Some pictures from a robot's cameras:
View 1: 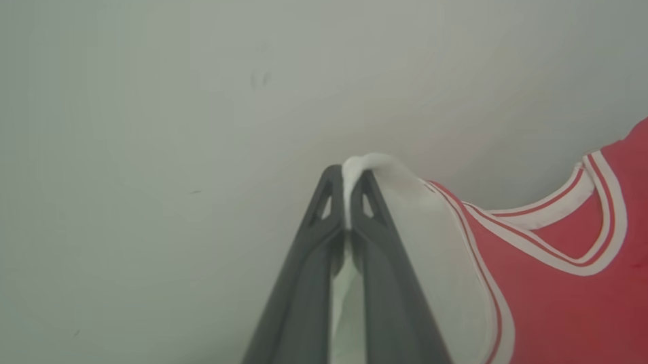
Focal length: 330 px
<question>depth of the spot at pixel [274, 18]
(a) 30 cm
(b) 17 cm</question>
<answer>a</answer>
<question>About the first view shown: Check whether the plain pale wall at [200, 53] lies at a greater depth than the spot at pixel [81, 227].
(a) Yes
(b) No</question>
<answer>b</answer>
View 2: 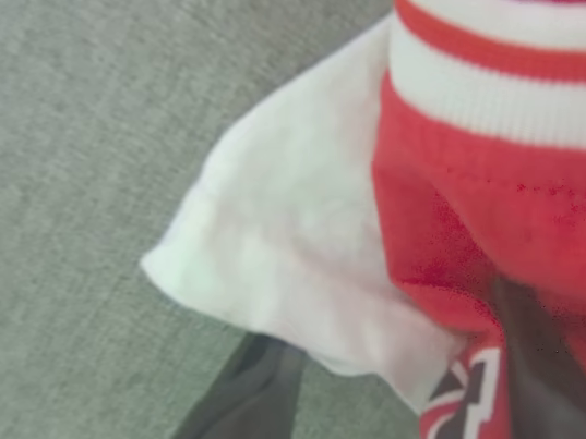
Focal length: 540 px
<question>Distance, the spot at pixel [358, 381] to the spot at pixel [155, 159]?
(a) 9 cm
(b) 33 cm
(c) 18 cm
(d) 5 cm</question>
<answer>d</answer>
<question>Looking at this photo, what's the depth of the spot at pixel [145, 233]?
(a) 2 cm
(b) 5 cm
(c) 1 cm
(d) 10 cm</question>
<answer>d</answer>
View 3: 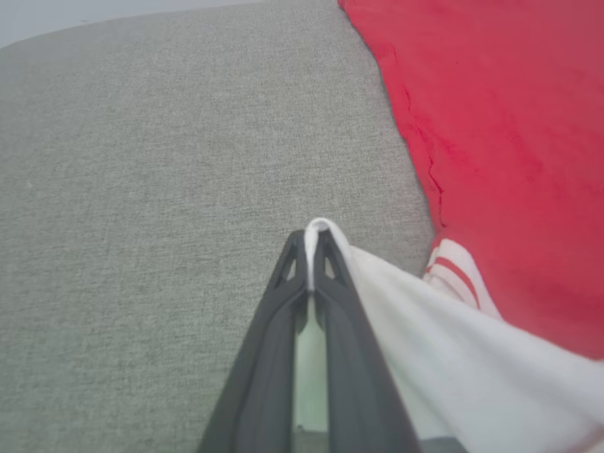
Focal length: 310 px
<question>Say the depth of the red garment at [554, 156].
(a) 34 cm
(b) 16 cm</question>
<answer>b</answer>
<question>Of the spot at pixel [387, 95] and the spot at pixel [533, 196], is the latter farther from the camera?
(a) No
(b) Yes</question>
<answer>a</answer>
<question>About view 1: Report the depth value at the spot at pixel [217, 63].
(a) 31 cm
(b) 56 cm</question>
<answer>a</answer>
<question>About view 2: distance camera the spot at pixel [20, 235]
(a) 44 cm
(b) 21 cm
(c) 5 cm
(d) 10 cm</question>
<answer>d</answer>
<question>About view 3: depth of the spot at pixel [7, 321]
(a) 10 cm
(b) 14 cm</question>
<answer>b</answer>
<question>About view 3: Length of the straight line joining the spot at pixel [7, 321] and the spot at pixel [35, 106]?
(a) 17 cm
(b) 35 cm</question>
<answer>a</answer>
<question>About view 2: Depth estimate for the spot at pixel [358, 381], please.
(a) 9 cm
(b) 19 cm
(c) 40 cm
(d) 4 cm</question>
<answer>a</answer>
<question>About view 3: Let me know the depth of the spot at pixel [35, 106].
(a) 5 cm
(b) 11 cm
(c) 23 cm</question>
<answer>c</answer>
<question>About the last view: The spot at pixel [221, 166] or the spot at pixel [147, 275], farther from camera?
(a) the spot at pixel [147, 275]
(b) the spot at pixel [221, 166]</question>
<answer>b</answer>
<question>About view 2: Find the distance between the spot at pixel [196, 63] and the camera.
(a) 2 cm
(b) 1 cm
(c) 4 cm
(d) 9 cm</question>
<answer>d</answer>
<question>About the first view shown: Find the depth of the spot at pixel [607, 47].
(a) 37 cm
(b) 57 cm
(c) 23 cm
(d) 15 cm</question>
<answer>a</answer>
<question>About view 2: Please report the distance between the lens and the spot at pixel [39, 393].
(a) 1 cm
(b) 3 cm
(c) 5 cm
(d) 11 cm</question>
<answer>d</answer>
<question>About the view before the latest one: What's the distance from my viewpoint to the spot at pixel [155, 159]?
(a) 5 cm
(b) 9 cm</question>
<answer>b</answer>
